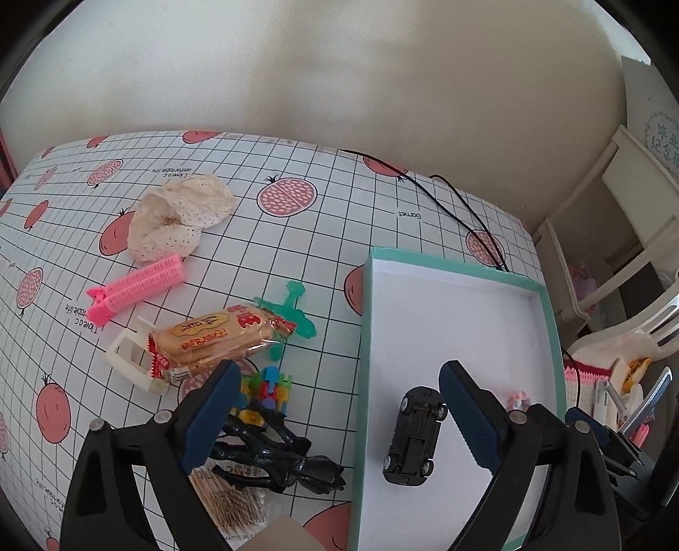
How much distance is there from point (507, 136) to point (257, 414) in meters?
0.47

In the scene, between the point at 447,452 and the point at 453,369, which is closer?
the point at 453,369

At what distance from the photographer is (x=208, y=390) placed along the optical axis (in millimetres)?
82

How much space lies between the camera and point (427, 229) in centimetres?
28.2

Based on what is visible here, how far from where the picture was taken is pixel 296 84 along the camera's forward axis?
0.30 m

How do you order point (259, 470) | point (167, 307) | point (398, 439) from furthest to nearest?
point (167, 307)
point (398, 439)
point (259, 470)

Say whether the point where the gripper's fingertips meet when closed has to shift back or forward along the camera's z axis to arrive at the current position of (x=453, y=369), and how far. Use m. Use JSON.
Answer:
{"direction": "back", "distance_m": 0.033}

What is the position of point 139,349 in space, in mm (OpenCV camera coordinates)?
(-161, 47, 162)

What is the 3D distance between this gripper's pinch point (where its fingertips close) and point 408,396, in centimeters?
7.0

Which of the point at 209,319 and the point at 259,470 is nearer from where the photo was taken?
the point at 259,470

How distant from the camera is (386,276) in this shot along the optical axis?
0.765 feet

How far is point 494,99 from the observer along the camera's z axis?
25.1 centimetres

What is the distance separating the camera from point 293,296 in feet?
0.66

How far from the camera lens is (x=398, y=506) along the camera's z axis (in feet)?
0.47

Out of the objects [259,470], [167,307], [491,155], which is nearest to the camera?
[259,470]

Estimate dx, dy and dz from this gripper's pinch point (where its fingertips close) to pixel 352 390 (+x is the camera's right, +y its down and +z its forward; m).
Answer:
(0.011, 0.040, 0.055)

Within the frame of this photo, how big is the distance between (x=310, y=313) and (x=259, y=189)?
15.7cm

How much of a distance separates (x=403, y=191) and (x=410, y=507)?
0.34 metres

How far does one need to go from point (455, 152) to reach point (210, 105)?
426 millimetres

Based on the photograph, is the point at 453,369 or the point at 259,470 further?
the point at 259,470

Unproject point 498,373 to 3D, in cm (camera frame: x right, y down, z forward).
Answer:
(15.3, 7.9, 20.7)

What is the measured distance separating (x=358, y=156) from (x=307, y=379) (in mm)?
294

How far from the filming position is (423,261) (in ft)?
0.74

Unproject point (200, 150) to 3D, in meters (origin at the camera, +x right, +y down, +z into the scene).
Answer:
(-0.191, -0.195, 0.286)

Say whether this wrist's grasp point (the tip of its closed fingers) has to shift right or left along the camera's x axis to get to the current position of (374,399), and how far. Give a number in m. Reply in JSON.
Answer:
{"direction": "right", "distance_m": 0.027}

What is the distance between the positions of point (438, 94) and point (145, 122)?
0.55 m

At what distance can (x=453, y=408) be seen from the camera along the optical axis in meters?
0.09
